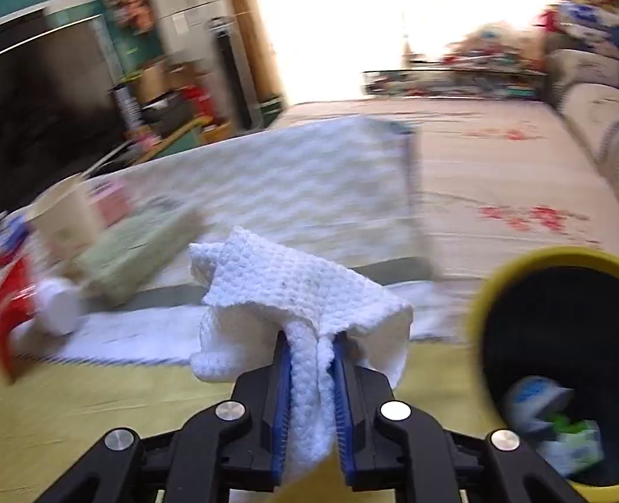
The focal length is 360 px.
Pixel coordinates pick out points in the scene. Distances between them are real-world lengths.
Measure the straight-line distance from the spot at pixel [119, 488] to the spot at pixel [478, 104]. Approx. 238.4 centimetres
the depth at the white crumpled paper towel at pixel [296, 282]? Approx. 13.3 centimetres
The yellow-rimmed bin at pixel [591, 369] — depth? Approx. 28.7 centimetres
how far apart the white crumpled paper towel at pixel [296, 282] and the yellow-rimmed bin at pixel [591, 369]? Approx. 37.3 centimetres
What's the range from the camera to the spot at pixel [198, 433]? Approx. 6.6 centimetres
